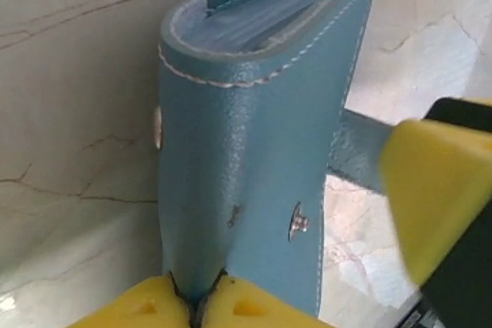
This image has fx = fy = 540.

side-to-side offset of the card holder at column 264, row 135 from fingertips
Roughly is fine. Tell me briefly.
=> Approximately 0.01 m to the right.
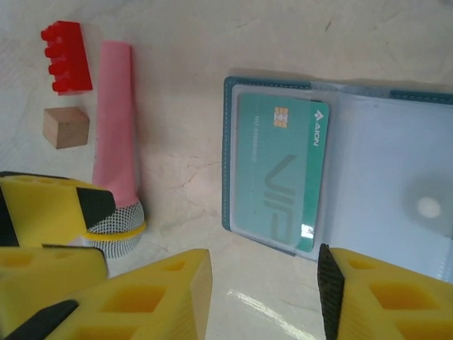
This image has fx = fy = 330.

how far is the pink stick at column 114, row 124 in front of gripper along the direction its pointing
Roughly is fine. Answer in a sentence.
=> I'd say 0.17 m.
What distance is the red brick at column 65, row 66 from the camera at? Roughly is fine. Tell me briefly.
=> Roughly 0.30 m.
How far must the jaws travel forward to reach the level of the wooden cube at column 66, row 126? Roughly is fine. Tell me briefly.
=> 0.21 m in the pointing direction.
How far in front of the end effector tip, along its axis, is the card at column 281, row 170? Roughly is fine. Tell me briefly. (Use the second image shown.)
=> Roughly 0.09 m.
